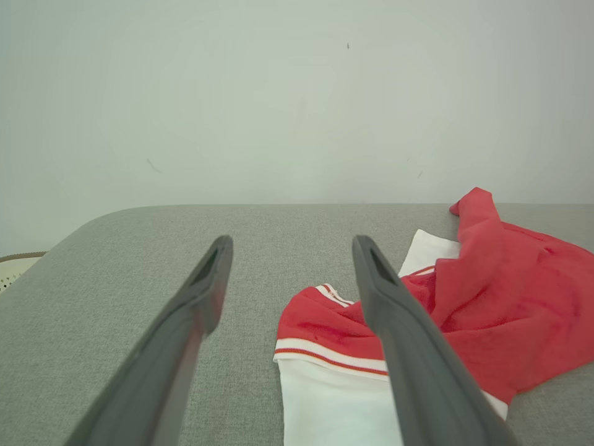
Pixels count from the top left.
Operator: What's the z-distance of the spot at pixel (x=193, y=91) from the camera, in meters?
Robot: It's about 0.563 m away.
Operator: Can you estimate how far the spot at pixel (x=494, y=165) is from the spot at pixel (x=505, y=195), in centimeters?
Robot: Around 8.3 cm, point to point.
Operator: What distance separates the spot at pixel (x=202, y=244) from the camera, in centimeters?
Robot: Somewhere near 37.3 cm.
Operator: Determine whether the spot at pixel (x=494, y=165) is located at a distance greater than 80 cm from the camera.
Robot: No
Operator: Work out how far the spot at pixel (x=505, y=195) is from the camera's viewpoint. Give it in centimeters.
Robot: About 68.6 cm from the camera.
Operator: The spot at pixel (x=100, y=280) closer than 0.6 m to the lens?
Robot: Yes
